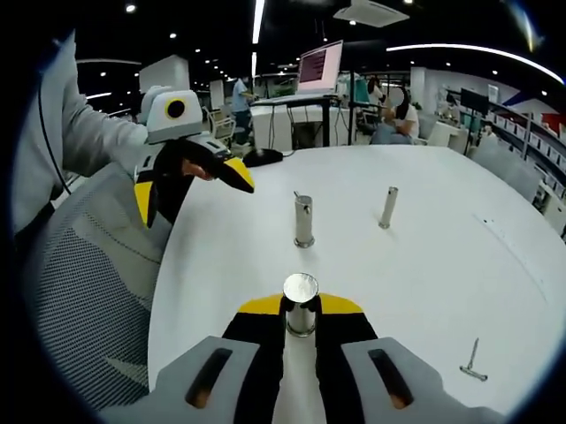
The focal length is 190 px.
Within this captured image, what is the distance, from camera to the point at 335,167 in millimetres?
440

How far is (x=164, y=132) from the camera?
17.3 cm

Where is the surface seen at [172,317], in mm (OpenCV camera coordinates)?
(-130, 111, 147)

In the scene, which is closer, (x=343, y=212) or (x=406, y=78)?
(x=343, y=212)

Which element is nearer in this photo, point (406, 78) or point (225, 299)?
point (225, 299)

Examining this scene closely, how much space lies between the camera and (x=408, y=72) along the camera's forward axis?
147.16 inches

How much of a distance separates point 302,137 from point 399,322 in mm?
2491

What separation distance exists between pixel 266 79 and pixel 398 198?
580.3 cm

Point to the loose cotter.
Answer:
[474,351]

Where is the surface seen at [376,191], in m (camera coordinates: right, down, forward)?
(0.161, -0.045, 0.340)

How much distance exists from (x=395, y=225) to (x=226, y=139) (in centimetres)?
312.4

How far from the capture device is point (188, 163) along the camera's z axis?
0.790 ft

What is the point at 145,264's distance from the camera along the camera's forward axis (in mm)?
217

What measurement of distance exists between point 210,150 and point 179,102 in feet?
0.250

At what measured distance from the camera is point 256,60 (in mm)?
4057

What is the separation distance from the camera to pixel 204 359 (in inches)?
1.76

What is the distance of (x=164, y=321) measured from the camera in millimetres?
141

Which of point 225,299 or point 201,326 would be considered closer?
point 201,326
